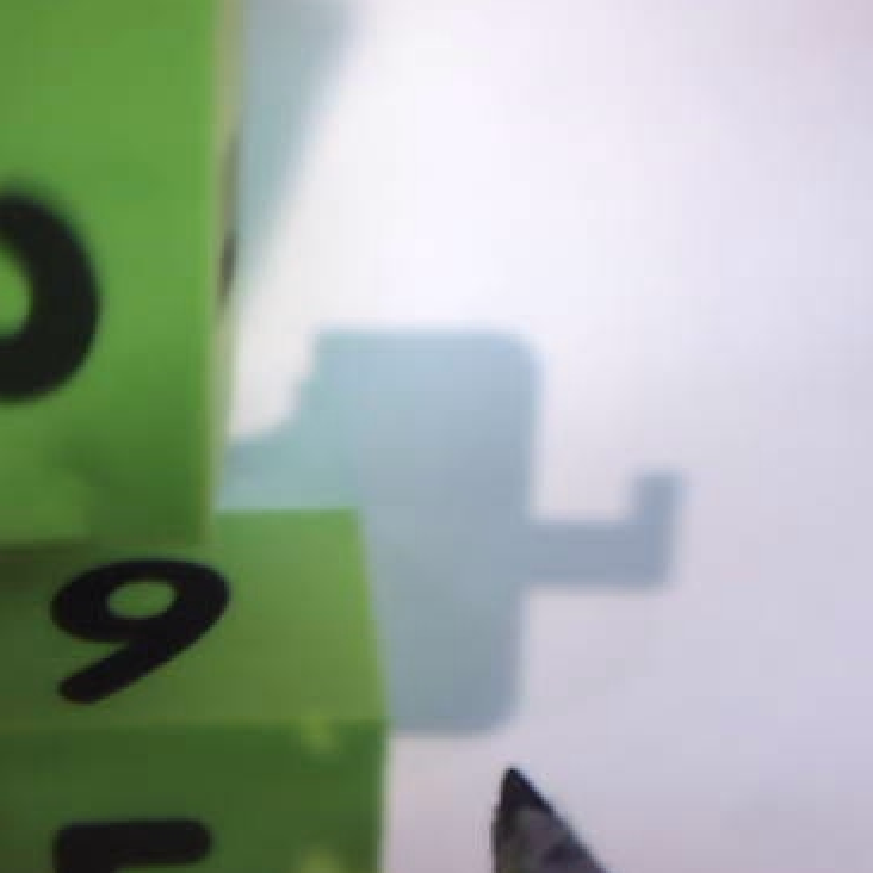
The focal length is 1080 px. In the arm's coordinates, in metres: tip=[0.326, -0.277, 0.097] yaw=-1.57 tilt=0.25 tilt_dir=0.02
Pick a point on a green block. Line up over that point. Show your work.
Green block: at (137, 735)
Spot straight below the gripper: (197, 679)
Offset right in the picture ≈ -0.006 m
Offset up in the picture ≈ -0.003 m
Picture right, in the arm's axes = (cos(yaw), sin(yaw)) = (cos(-1.57), sin(-1.57)) = (0.001, -1.000)
Picture up, in the arm's axes = (-sin(yaw), cos(yaw)) = (1.000, 0.001)
Move = offset right * picture right + offset up * picture up = -0.006 * (0.001, -1.000) + (-0.003) * (1.000, 0.001) = (-0.003, 0.006) m
New position = tip + move = (0.326, -0.277) + (-0.003, 0.006) = (0.323, -0.271) m
Distance to move = sqrt((-0.003)^2 + 0.006^2) = 0.007 m
Lined up before the move (within 0.02 m)? 0.007 < 0.02, so yes
